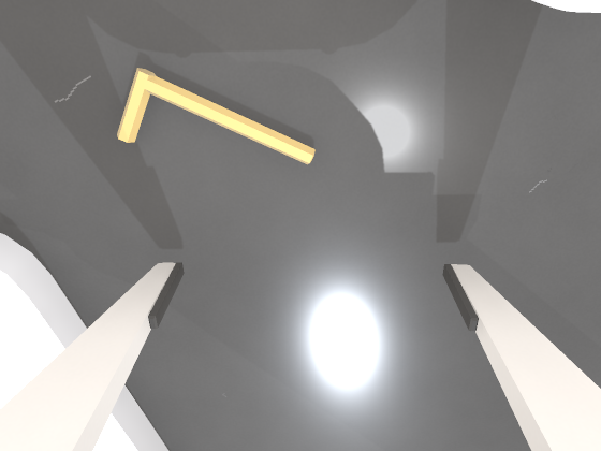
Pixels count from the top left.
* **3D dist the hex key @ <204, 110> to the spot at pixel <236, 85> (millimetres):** 11
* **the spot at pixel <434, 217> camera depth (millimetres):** 132
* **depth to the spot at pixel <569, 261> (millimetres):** 139
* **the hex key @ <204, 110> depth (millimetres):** 113
